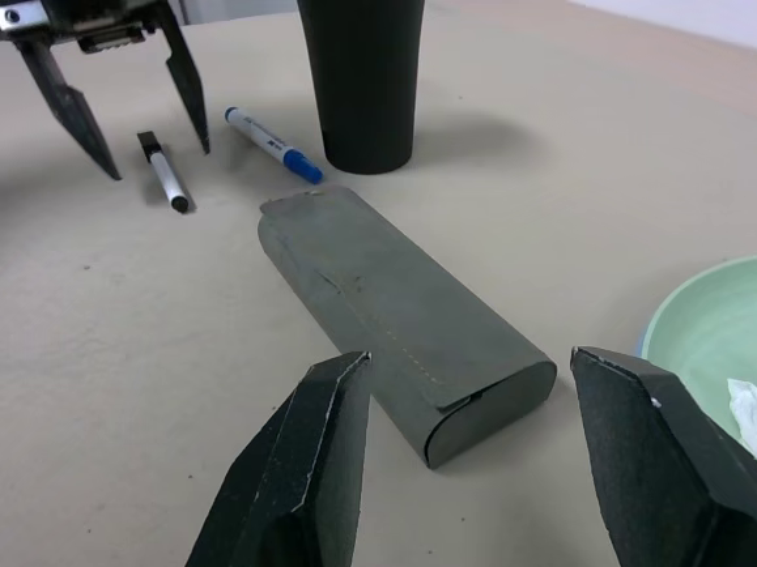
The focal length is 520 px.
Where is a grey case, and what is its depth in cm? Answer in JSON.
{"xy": [458, 375], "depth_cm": 16.4}
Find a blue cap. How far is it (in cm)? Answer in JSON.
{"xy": [294, 160], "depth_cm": 31.1}
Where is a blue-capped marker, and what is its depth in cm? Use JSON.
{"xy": [263, 137], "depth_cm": 33.2}
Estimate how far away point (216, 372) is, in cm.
20.0
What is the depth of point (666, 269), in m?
0.250
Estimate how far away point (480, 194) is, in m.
0.303
